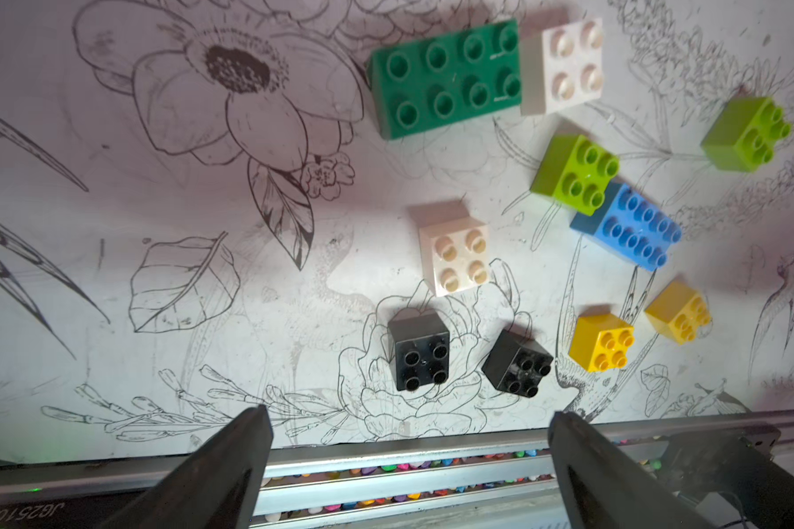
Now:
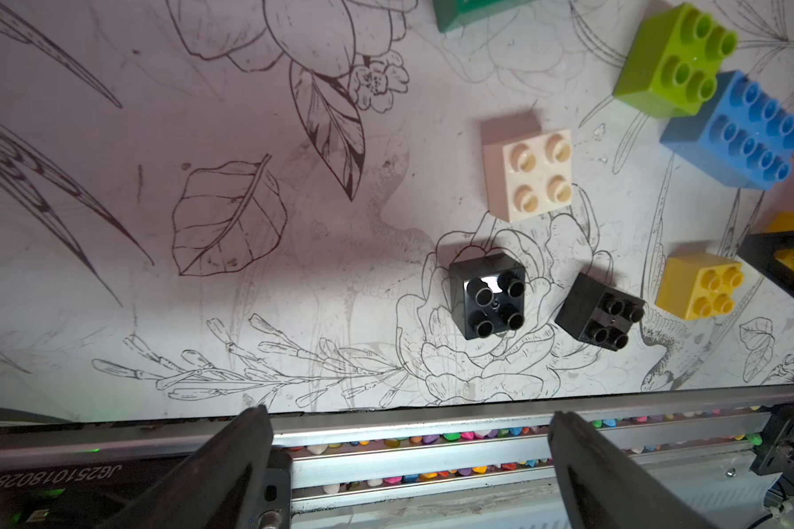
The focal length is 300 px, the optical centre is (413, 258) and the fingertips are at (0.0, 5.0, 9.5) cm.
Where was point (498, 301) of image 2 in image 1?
[426, 359]
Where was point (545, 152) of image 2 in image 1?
[465, 244]
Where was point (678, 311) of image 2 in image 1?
[584, 363]
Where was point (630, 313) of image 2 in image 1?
[540, 368]
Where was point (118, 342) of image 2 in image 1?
[69, 390]
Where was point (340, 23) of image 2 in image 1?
[295, 129]
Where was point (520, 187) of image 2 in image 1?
[444, 269]
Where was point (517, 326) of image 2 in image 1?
[441, 380]
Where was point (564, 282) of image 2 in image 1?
[489, 337]
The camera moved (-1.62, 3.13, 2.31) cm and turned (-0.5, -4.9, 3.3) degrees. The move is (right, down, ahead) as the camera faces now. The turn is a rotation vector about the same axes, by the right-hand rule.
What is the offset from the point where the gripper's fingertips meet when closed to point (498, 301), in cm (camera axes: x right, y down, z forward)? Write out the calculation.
In image 1: (426, 359)
Lens distortion: small, but non-square pixels can throw off triangulation
Estimated depth: about 14.4 cm
Right of the camera: about 4.1 cm
Down from the camera: about 1.9 cm
Offset = (right, down, depth) - fingertips = (4.1, 1.9, 14.4) - (0.0, 5.0, 9.5) = (4.1, -3.1, 4.9) cm
Between the fingers? no
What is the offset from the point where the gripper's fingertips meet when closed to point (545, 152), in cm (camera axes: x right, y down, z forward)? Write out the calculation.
In image 1: (465, 244)
Lens distortion: small
With the camera's turn undone = (465, 244) rotated by (0.5, 4.9, -3.3) degrees = (491, 237)
Disparity in y = 237 - 152 = 85 px
Pixels from centre = 237 - 258 = -21 px
Depth = (focal length * move down - pixels from centre * move ahead) / disparity = (300 * 3.13 - (-21) * 2.31) / 85 = (939 - (-48.51)) / 85 = 987.51 / 85 = 11.6 cm
Right of the camera: about 5.1 cm
Down from the camera: about -3.9 cm
Offset = (right, down, depth) - fingertips = (5.1, -3.9, 11.6) - (0.0, 5.0, 9.5) = (5.1, -8.9, 2.1) cm
Between the fingers? no
